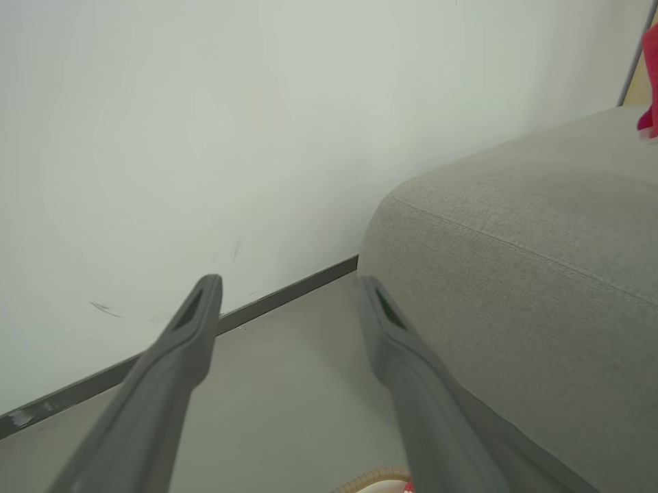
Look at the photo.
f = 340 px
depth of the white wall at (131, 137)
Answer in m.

0.505 metres

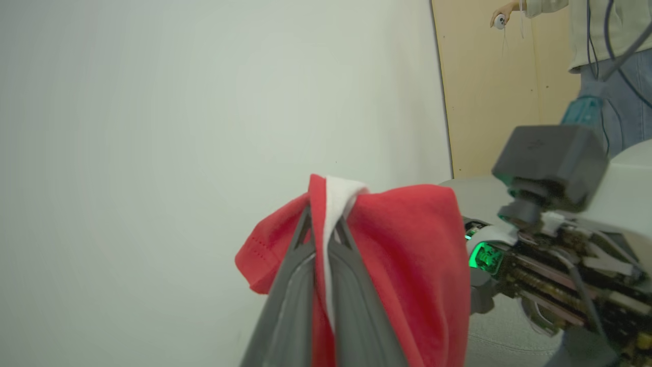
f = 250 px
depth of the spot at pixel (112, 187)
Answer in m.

0.567 metres

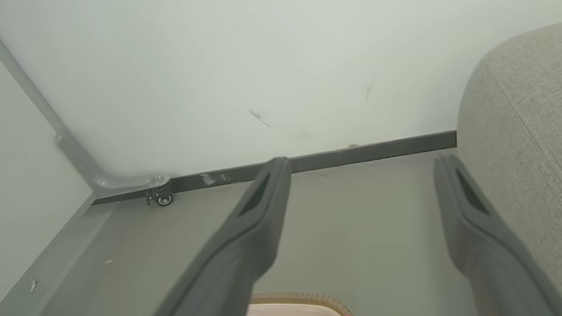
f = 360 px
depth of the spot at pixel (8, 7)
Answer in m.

0.873 metres

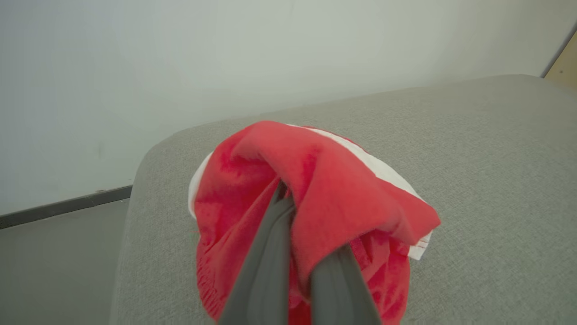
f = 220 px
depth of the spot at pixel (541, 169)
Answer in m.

0.284 metres

